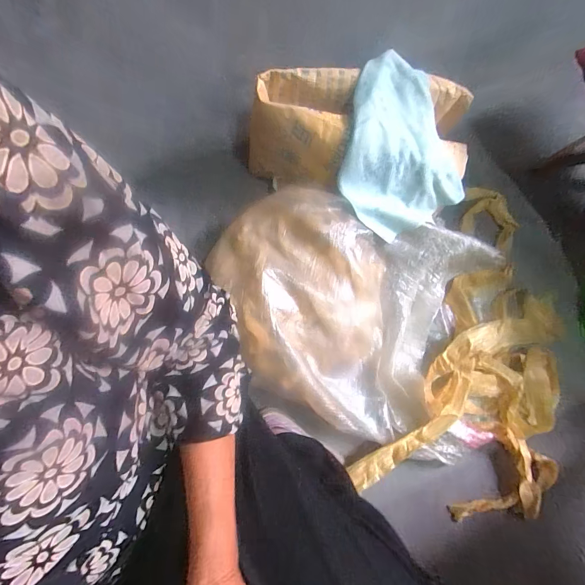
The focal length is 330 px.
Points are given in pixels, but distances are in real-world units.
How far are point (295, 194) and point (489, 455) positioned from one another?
2.145 ft

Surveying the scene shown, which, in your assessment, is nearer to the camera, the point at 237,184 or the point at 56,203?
the point at 56,203

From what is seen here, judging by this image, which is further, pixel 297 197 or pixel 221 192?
pixel 221 192

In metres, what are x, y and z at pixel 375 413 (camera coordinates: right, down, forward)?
(0.160, 0.234, 0.634)

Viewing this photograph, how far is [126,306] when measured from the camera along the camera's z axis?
19.3 centimetres

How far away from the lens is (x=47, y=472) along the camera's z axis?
0.172m

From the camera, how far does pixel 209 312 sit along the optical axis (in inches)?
11.19

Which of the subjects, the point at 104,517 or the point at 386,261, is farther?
the point at 386,261

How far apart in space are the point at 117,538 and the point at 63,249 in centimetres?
24.8

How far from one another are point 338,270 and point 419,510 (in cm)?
48.0

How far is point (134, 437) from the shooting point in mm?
225

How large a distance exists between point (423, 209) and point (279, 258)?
328 millimetres

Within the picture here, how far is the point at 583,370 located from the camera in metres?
0.679

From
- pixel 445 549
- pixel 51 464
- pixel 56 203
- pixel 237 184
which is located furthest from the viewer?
pixel 237 184

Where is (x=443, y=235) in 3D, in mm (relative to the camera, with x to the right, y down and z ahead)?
(312, -119, 680)

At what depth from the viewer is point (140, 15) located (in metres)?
0.520

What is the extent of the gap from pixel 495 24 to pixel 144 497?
3.426ft

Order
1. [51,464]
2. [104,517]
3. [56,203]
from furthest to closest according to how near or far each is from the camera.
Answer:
[104,517]
[51,464]
[56,203]

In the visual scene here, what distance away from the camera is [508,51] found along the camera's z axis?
2.514 ft

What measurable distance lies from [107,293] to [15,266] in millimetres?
58

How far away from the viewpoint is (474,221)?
0.793 metres

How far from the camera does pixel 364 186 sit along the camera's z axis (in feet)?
2.191

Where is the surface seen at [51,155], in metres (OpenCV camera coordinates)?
(-0.093, -0.053, 0.127)
